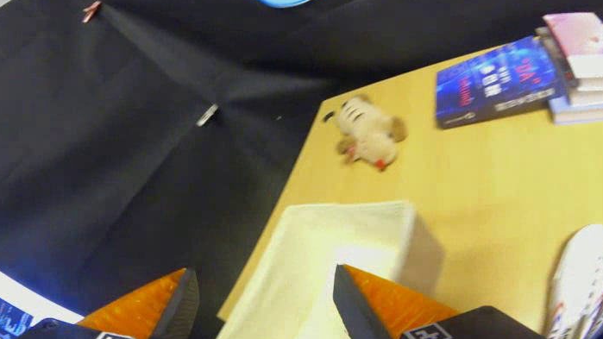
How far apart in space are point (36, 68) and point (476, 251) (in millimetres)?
1369

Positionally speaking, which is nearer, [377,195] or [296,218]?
[296,218]

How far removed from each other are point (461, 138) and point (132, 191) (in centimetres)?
97.2

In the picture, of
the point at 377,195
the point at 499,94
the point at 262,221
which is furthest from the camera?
the point at 262,221

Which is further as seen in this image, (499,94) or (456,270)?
(499,94)

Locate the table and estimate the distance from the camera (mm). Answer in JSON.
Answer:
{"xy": [481, 183], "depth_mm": 395}

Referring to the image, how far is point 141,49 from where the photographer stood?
909 millimetres

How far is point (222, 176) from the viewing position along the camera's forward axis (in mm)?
1068

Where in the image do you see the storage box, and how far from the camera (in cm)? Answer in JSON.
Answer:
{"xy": [309, 294], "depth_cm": 43.1}

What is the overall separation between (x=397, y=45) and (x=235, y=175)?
0.794 meters

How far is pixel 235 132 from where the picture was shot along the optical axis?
1138 mm

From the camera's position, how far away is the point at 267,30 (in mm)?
784

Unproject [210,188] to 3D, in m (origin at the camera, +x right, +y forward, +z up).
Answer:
(-0.340, 1.030, -0.084)

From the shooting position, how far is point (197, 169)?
1015 mm

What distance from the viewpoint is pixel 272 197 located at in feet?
3.798

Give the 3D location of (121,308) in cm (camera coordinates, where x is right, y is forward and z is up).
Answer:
(-7.1, 8.5, -6.7)

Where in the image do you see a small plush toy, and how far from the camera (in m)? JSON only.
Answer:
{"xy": [370, 133], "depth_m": 0.577}

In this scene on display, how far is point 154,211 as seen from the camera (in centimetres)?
88.6

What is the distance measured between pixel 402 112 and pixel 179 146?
0.784 m

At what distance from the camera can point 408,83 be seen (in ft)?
2.299

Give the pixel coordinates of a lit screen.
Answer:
(8, 312)
